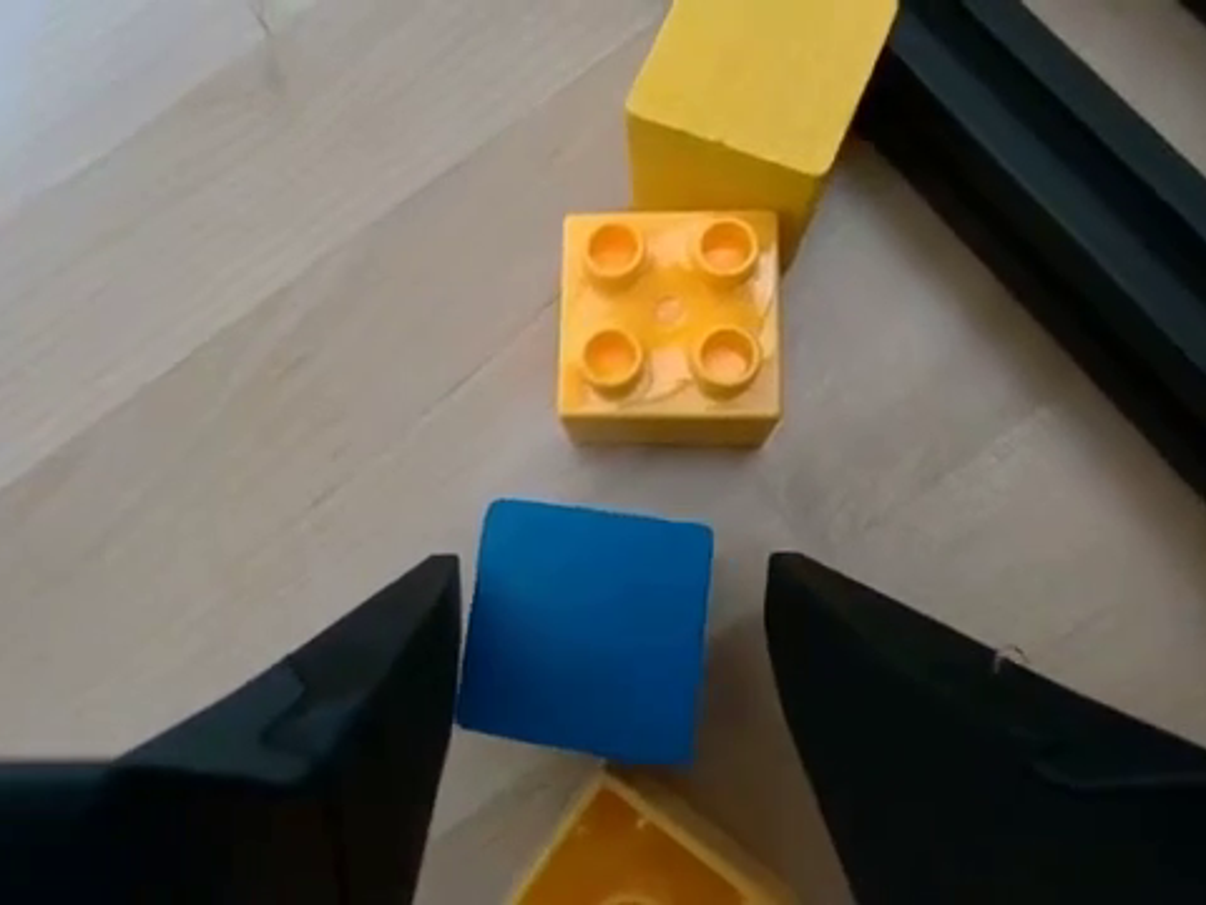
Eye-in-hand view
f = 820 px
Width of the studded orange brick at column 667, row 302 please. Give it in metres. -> Around 0.032 meters
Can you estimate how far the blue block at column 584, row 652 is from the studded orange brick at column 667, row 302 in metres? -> Around 0.052 meters
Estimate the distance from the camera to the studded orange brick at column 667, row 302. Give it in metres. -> Around 0.121 meters
